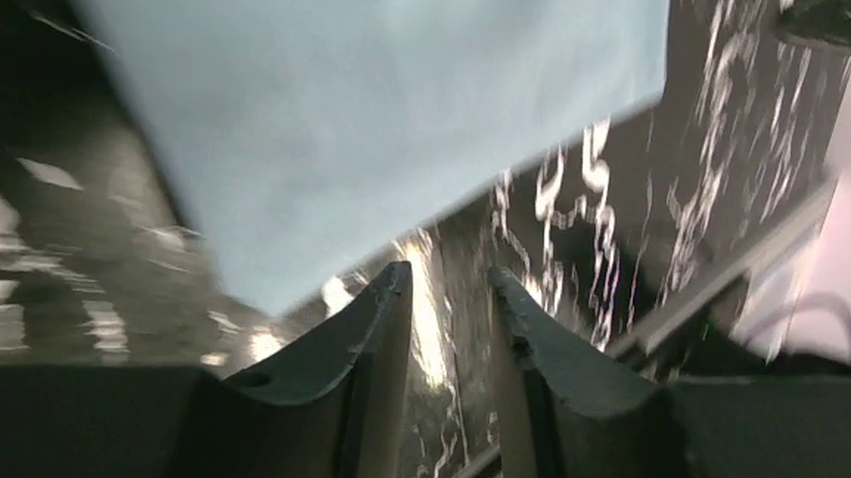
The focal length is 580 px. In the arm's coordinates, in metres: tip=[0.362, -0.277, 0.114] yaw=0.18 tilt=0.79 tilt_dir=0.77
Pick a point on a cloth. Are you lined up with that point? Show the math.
Cloth: at (351, 30)
Spot straight below the gripper: (299, 176)
Offset right in the image ~ 0.022 m
Offset up in the image ~ 0.050 m
Image right, in the arm's axes = (cos(yaw), sin(yaw)) = (cos(0.18), sin(0.18)) = (0.984, 0.179)
Image up, in the arm's axes = (-sin(yaw), cos(yaw)) = (-0.179, 0.984)
Move = offset right * image right + offset up * image up = 0.022 * (0.984, 0.179) + 0.050 * (-0.179, 0.984) = (0.013, 0.053) m
New position = tip + move = (0.362, -0.277) + (0.013, 0.053) = (0.375, -0.224) m
Distance to move = sqrt(0.013**2 + 0.053**2) = 0.055 m
Lined up (within 0.02 m)? 0.055 >= 0.02, so no
